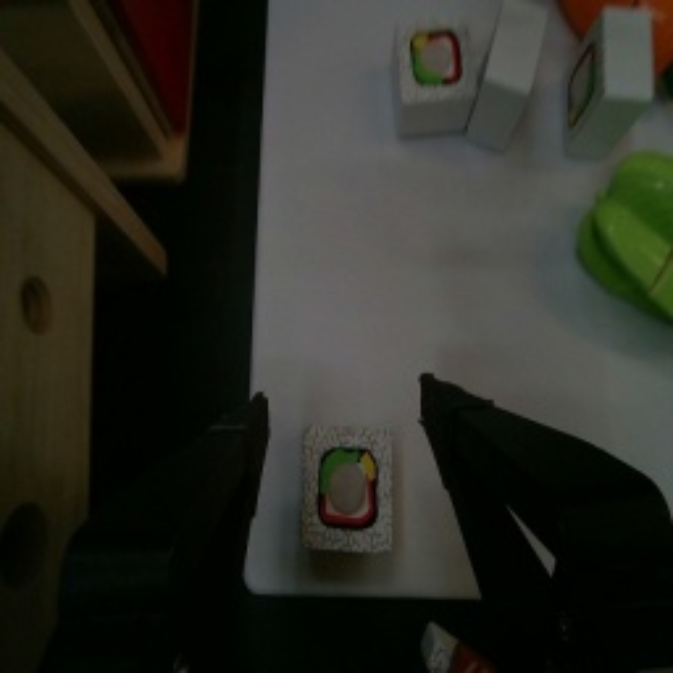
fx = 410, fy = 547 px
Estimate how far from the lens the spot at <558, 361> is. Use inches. 10.0 inches
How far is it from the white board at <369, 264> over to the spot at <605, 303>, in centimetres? 15.2 centimetres
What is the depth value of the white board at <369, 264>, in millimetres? 276 millimetres
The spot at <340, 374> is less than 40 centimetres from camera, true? yes
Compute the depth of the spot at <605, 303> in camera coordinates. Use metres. 0.260 metres
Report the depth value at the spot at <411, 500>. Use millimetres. 238 millimetres
